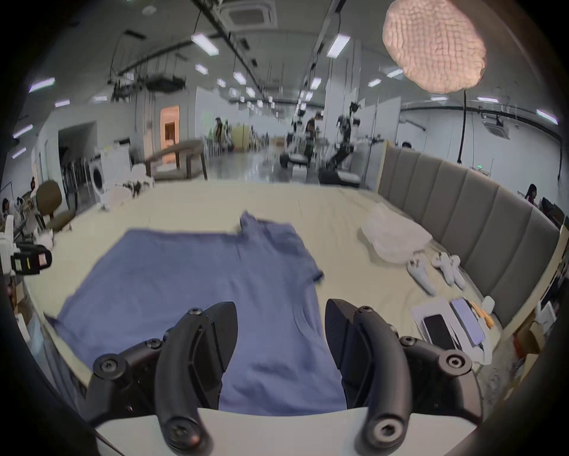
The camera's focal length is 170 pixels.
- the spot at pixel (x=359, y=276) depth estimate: 39 centimeters
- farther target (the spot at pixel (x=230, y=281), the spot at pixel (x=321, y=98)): The spot at pixel (x=321, y=98)
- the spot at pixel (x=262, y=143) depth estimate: 690 centimeters
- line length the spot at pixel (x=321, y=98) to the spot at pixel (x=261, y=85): 285 centimeters
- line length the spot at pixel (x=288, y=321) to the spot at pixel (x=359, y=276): 22 centimeters
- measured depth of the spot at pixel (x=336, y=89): 433 centimeters
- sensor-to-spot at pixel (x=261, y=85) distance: 588 centimeters
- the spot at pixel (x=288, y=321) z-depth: 28 centimeters
